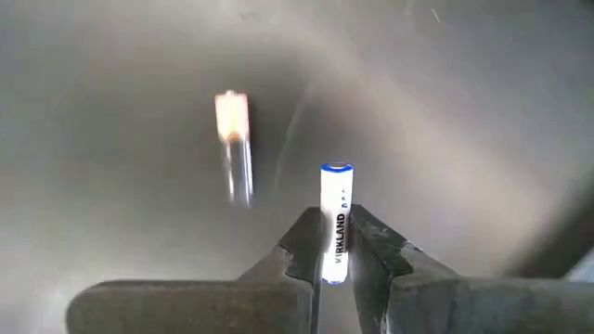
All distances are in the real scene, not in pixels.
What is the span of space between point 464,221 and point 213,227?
13.8 cm

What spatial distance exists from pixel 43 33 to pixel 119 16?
3.4 centimetres

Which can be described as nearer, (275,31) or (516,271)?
(275,31)

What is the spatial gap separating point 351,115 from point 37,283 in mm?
192

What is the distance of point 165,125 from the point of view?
0.14 meters

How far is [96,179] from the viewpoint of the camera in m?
0.15

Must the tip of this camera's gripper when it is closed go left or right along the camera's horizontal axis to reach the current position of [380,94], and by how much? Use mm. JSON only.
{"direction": "right", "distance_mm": 28}

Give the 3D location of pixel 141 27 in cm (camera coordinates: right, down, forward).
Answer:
(-6.9, -6.2, 13.0)

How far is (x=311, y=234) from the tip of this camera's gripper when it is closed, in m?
0.03

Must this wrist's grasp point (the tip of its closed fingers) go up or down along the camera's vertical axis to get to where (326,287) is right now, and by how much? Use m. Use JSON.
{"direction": "down", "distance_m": 0.051}

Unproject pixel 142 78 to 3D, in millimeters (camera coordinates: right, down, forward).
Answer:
(-72, -41, 136)

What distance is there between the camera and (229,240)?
163 mm

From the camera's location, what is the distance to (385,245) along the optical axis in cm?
7.4

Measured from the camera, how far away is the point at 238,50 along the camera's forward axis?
0.444ft

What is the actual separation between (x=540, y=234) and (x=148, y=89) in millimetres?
225

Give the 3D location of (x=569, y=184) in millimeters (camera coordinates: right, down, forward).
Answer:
(148, 9, 164)

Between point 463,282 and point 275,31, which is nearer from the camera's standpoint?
point 463,282

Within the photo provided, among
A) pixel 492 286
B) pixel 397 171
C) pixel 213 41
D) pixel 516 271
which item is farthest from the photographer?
pixel 516 271

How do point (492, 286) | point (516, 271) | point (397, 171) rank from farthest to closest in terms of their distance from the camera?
point (516, 271) > point (397, 171) > point (492, 286)

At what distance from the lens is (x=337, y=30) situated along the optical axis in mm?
136

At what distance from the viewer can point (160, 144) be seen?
14.6 centimetres

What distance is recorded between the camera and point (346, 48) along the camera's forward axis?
0.14 meters

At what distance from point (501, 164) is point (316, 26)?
119 mm

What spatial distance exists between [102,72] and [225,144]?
0.205 ft

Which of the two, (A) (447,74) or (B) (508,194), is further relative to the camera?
(B) (508,194)

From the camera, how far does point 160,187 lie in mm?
152

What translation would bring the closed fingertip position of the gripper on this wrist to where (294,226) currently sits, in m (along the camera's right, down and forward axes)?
(-0.012, -0.002, -0.023)
